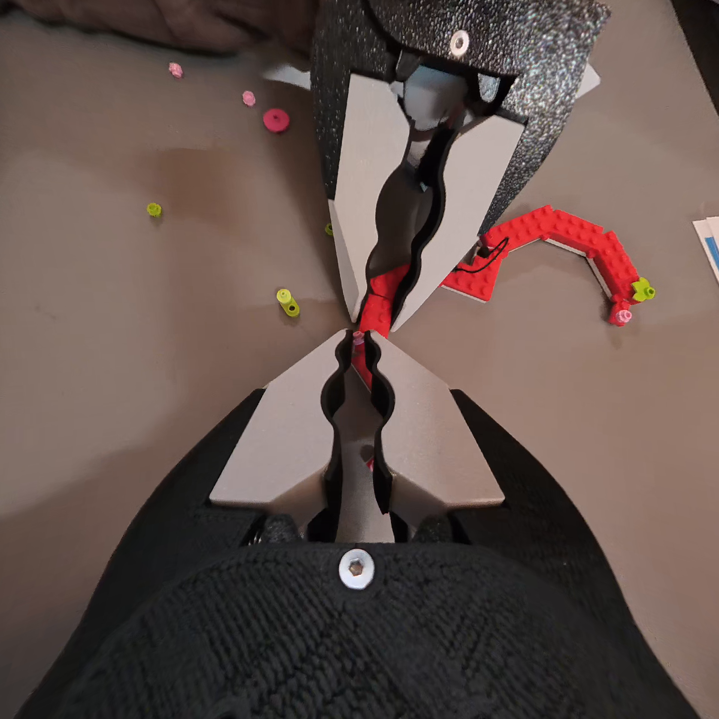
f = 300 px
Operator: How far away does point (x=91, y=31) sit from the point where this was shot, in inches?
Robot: 7.5 inches.
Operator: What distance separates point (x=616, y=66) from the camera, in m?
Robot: 0.225 meters.
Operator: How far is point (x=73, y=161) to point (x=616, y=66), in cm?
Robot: 37.6 centimeters.
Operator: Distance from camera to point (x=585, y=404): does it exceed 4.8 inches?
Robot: Yes.
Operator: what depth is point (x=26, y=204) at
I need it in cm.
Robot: 16.9 centimeters.
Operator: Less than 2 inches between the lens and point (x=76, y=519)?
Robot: No.
